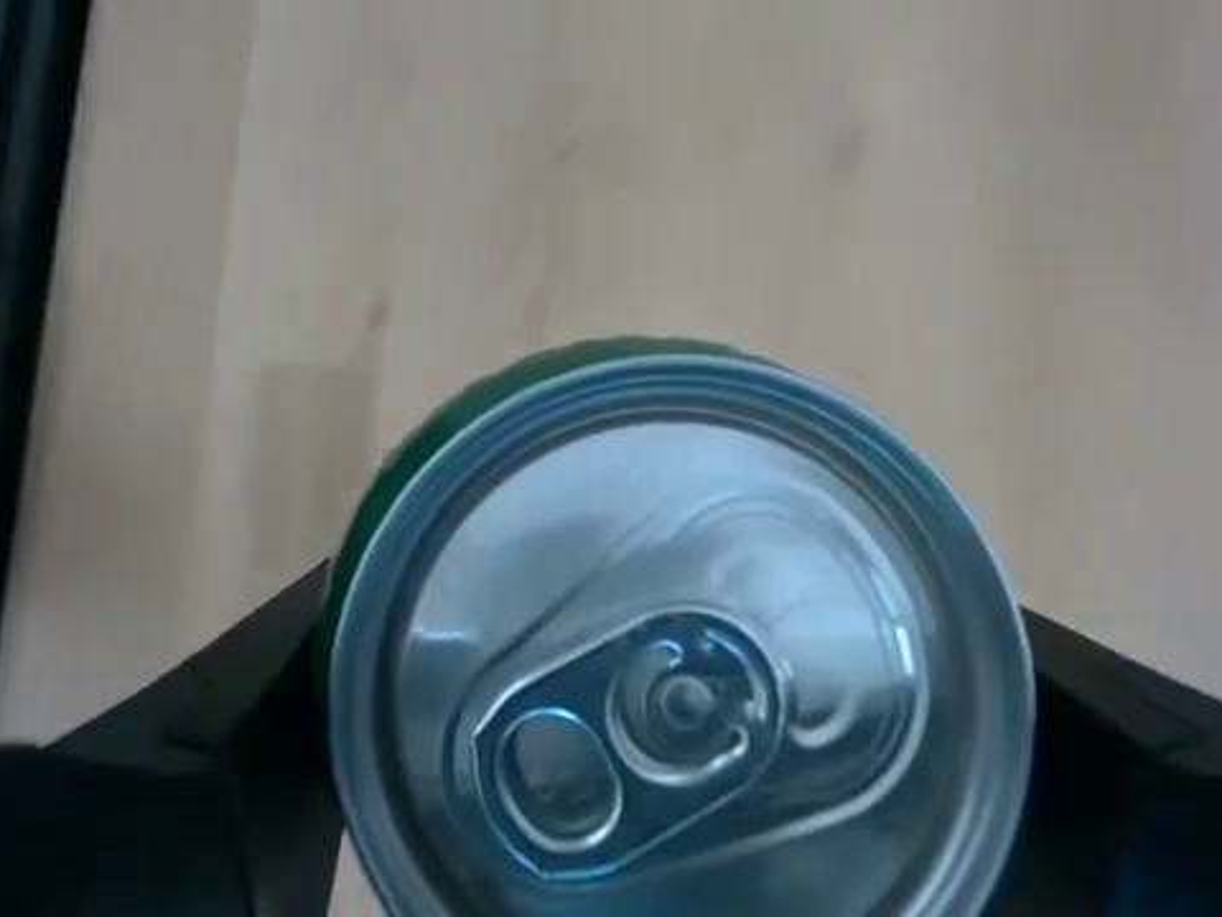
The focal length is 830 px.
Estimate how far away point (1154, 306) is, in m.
0.272
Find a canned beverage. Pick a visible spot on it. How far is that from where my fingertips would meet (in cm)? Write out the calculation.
Where the fingertips would meet: pixel (622, 599), depth ≈ 10.9 cm
Canned beverage: pixel (683, 661), depth ≈ 6.7 cm
Ahead = object depth − fingertip depth = 6.7 − 10.9 = -4.2 cm
Right of the fingertips ≈ 0.1 cm
Down from the fingertips ≈ -0.2 cm
Distance = √(ahead² + right² + down²) = √((-4.2)² + 0.1² + (-0.2)²) = 4.2 cm
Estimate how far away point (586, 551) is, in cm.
6.8
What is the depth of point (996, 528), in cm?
25.8
